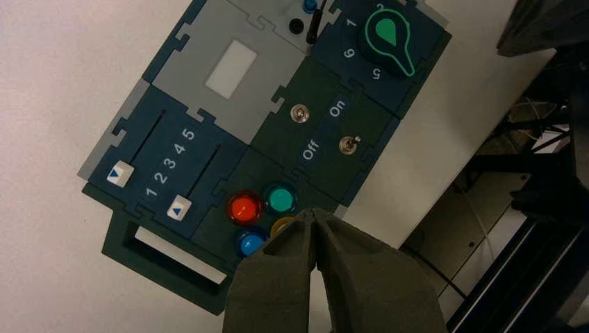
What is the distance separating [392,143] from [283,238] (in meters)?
0.310

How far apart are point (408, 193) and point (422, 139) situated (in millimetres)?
71

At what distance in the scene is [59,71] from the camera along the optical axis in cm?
32.9

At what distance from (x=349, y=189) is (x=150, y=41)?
277 mm

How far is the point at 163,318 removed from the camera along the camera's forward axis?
35.5 cm

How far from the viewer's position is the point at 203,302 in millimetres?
271

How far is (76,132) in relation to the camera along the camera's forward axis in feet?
1.095

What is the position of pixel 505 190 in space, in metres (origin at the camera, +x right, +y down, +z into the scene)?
(0.360, 0.038, 0.506)

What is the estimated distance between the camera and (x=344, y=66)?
0.281 m

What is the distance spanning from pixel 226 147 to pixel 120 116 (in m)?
0.094

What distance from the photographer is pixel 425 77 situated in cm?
29.0

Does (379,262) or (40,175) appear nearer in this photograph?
(379,262)

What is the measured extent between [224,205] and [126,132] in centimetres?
10.4

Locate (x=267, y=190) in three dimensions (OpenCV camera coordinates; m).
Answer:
(-0.024, 0.020, 0.273)

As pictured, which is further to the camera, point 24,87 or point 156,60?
point 24,87

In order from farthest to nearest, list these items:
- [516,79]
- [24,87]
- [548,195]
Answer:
[516,79]
[548,195]
[24,87]

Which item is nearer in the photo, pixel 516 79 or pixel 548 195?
pixel 548 195

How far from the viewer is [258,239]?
0.872 ft

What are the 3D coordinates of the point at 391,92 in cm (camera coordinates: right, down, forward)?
(9.3, -7.2, 28.7)

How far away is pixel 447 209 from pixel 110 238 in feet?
1.840

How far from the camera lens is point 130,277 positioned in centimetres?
34.8

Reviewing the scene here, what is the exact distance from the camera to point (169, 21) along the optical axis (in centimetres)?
34.3

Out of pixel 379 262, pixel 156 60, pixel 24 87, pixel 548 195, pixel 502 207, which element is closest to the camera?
pixel 379 262
